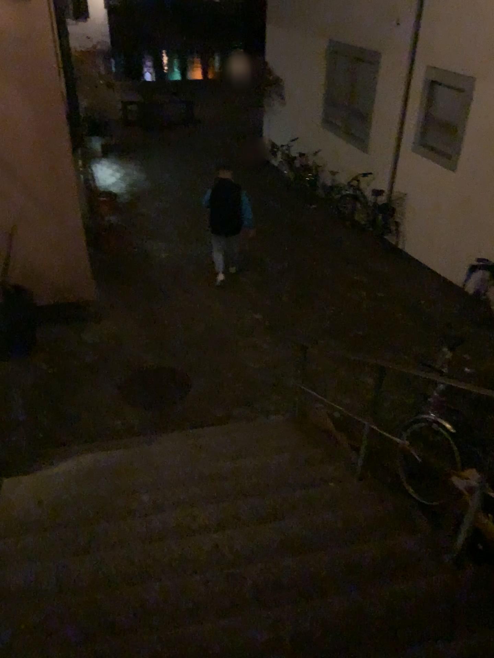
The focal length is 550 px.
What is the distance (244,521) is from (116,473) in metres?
1.26

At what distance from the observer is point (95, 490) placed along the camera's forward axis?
353cm

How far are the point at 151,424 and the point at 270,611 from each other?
2826 mm

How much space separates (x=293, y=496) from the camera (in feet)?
10.7

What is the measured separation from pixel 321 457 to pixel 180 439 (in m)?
1.20

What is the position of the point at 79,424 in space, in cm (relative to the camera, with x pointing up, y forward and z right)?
(-89, 474, -144)

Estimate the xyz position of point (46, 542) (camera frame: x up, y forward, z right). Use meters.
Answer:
(-1.15, 2.84, -1.04)

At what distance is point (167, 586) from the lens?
2312 millimetres

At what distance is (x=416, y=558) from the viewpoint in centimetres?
239

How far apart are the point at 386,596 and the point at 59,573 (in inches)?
58.1

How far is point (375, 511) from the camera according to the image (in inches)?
114

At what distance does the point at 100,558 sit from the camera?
2600 mm

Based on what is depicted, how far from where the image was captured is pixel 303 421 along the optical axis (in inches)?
185

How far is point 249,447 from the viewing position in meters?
4.14

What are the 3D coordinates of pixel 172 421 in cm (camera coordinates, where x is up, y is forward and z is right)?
(-87, 477, -64)

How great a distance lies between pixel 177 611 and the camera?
2.15 m
